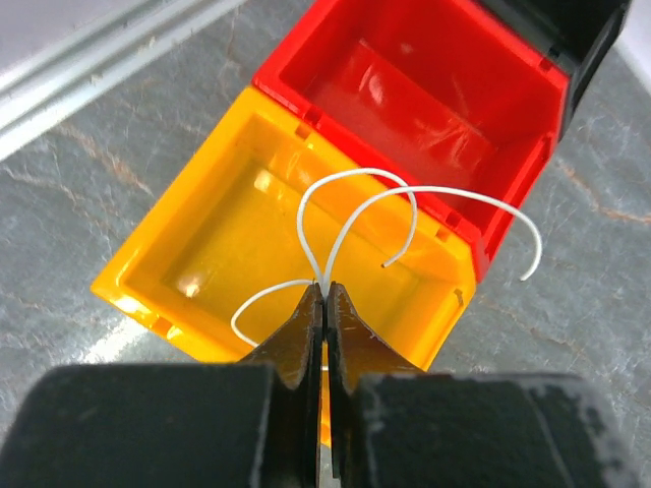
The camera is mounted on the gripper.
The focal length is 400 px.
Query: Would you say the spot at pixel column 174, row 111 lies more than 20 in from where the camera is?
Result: No.
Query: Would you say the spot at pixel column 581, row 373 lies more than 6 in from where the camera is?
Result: Yes.
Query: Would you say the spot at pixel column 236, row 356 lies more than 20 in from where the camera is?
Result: No.
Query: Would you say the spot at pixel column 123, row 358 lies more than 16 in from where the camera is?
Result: No.
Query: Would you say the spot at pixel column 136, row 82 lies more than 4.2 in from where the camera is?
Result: Yes.
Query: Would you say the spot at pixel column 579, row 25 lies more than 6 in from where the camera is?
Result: Yes.
